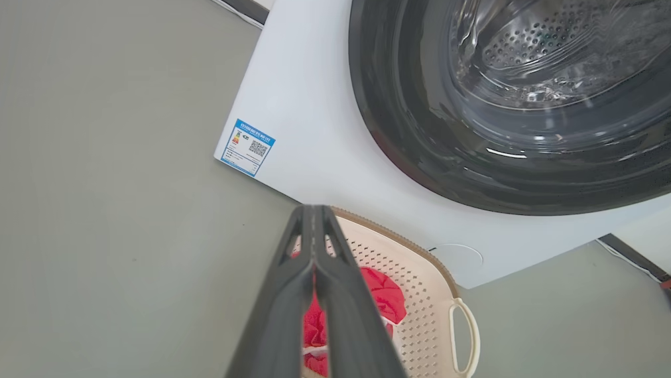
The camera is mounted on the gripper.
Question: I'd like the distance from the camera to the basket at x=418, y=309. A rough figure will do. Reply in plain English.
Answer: Close to 0.54 meters.

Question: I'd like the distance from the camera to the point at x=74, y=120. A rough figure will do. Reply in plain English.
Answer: Close to 0.48 meters.

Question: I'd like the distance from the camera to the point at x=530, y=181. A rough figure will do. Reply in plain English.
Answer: Close to 0.44 meters.

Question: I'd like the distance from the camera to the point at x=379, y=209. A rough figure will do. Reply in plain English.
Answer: Close to 0.57 meters.

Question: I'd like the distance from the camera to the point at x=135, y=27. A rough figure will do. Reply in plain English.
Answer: Close to 0.64 meters.

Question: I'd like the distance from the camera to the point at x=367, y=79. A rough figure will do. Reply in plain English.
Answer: Close to 0.38 meters.

